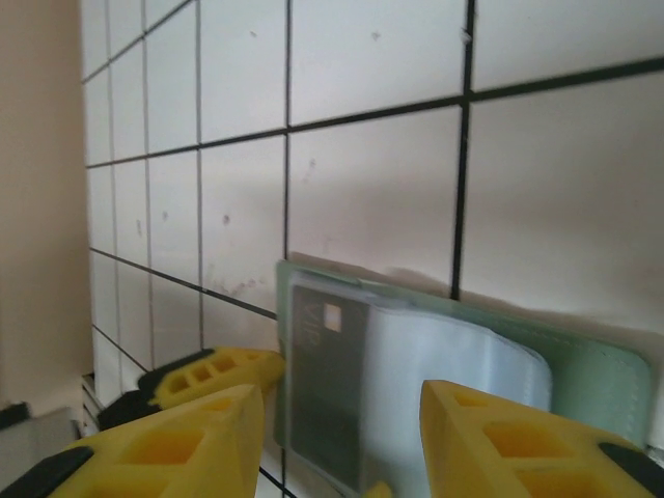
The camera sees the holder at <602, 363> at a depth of 0.111 meters.
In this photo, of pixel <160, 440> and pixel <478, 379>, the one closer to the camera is pixel <160, 440>.
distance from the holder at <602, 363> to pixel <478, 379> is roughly 0.038 meters
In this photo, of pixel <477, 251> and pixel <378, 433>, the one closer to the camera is pixel <477, 251>.
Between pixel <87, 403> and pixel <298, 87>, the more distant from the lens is pixel <87, 403>.
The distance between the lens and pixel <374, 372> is 0.169 meters.
